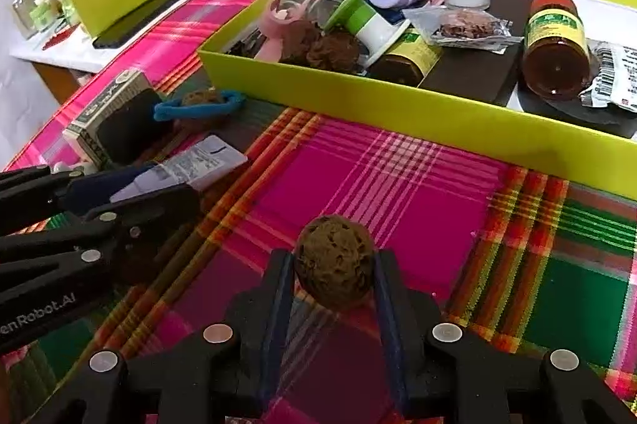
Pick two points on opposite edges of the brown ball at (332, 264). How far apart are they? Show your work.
Physical span ~ 3.1 cm
Endpoints: (329, 310), (337, 214)
Apparent span = sqrt((337 - 329)**2 + (310 - 214)**2) = 96 px
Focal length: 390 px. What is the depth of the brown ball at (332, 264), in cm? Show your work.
Distance = focal length * physical span / apparent span = 390 * 3.1 / 96 = 12.6 cm
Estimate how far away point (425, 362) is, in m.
0.071
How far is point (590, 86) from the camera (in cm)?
13.9
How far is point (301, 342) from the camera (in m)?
0.132
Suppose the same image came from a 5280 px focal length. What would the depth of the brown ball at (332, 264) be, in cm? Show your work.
Distance = focal length * physical span / apparent span = 5280 * 3.1 / 96 = 170.5 cm
